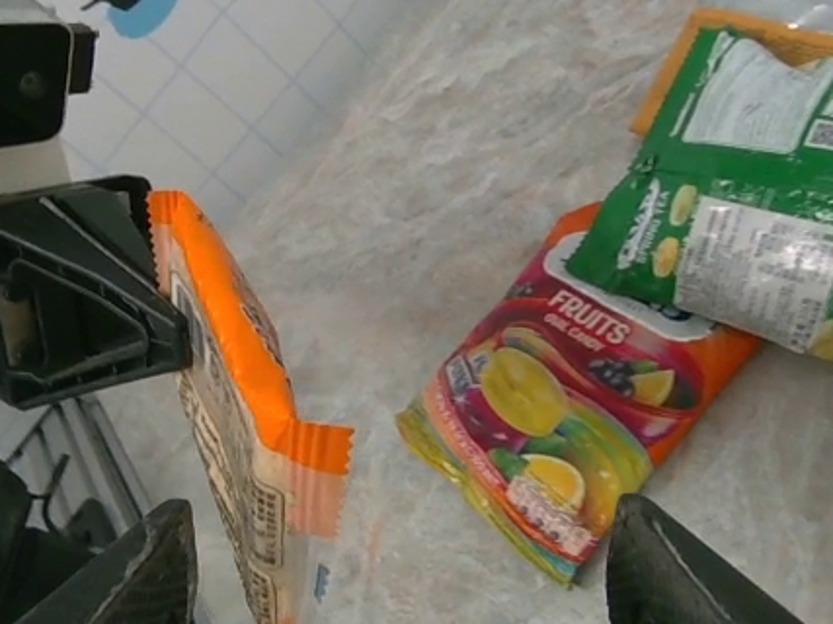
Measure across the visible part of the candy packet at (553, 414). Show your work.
Actual size ≈ 11.8 cm
Endpoints: (476, 508), (644, 305)
Size in the image = sqrt((644 - 476)^2 + (508 - 305)^2) = 264 px
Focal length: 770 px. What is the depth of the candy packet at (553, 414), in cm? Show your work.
Distance from the camera = focal length * actual size / size in the image = 770 * 11.8 / 264 = 34.4 cm
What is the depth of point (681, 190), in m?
0.33
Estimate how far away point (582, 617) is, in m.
0.30
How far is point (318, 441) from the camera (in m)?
0.14
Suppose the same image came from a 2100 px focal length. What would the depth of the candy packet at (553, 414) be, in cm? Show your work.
Distance from the camera = focal length * actual size / size in the image = 2100 * 11.8 / 264 = 93.9 cm
